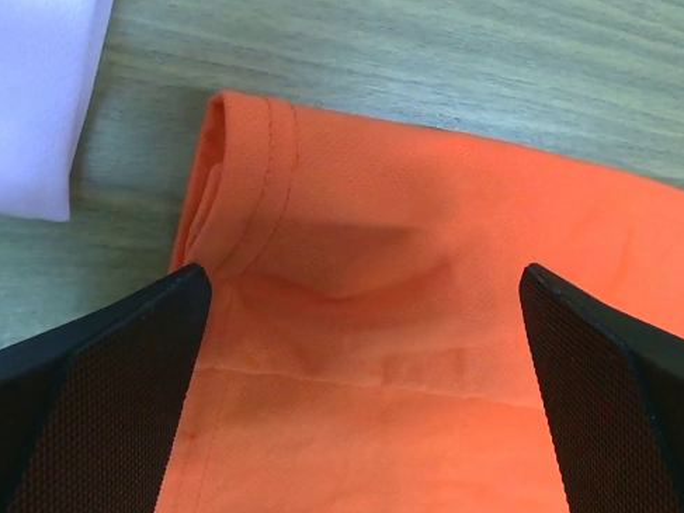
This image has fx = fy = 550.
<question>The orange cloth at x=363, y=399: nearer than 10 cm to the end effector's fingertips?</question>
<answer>Yes.</answer>
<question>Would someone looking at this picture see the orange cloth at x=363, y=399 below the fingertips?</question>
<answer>Yes.</answer>
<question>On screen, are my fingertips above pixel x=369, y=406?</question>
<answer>Yes.</answer>
